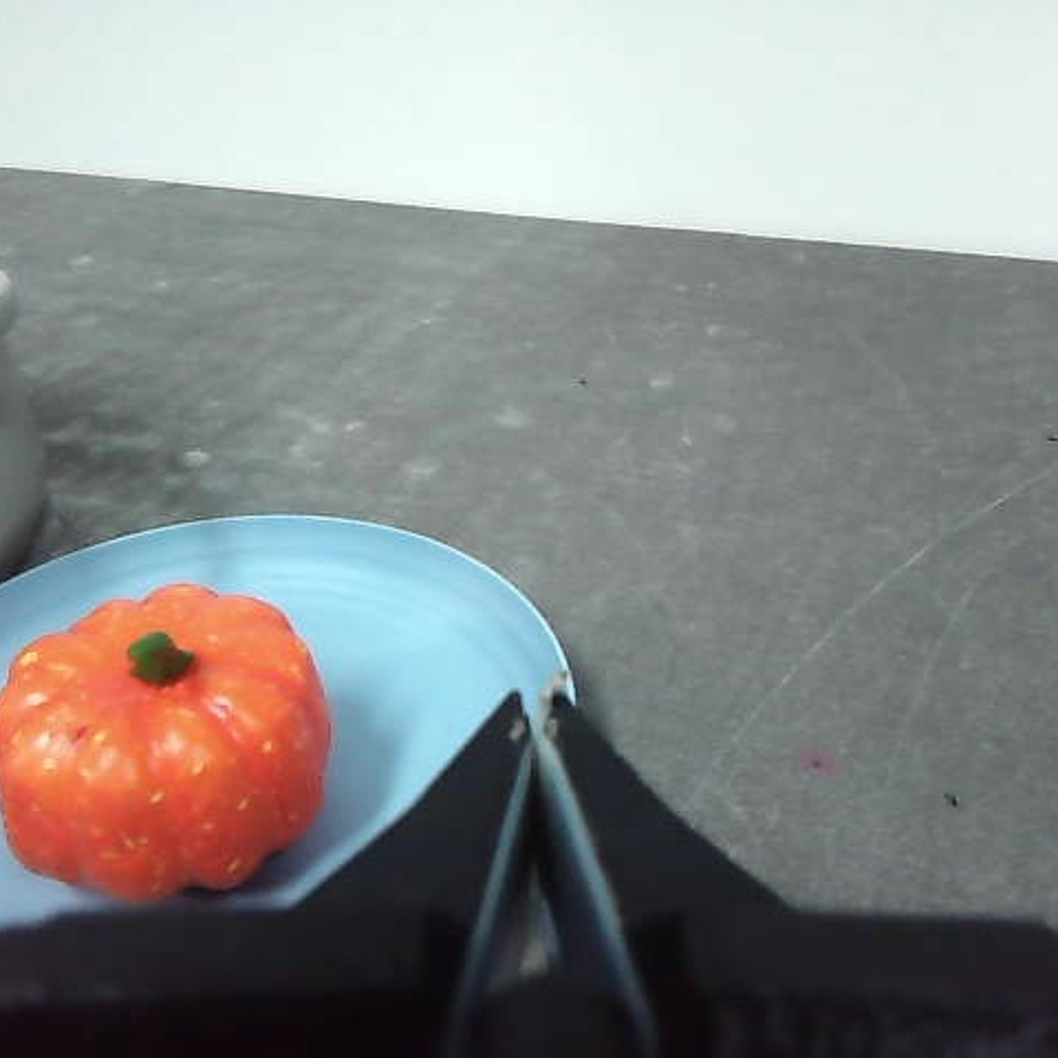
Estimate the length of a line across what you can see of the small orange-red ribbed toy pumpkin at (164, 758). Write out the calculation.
Actual size ≈ 7.4 cm
Endpoints: (131, 600), (191, 887)
Apparent size = √((191 − 131)² + (887 − 600)²) = 293 px
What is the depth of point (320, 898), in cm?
8.0
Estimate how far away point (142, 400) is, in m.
0.489
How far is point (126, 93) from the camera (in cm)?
81.1
